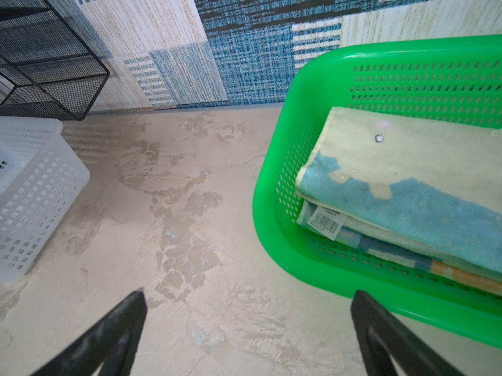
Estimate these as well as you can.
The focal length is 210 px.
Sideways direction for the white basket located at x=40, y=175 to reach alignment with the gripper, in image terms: right.
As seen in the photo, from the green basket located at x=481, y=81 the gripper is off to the left.
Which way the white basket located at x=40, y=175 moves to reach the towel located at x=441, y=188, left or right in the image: right.
